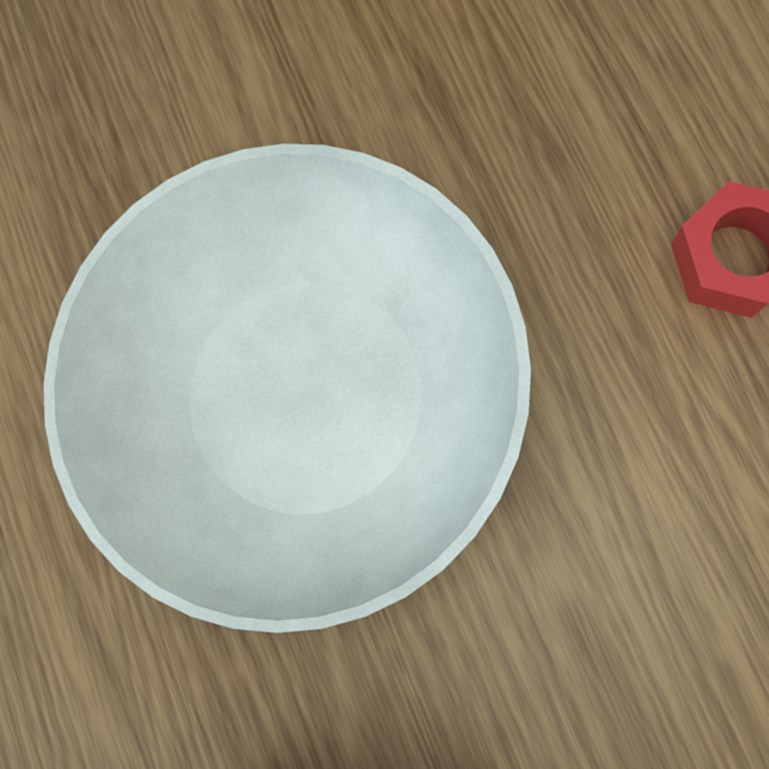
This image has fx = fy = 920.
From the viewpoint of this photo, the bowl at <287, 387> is twenty-eight centimetres away.
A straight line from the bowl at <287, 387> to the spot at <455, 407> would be five centimetres long.
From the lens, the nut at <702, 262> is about twenty-six centimetres away.
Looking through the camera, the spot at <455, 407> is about twenty-six centimetres away.
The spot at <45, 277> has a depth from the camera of thirty centimetres.
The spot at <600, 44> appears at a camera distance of twenty-nine centimetres.
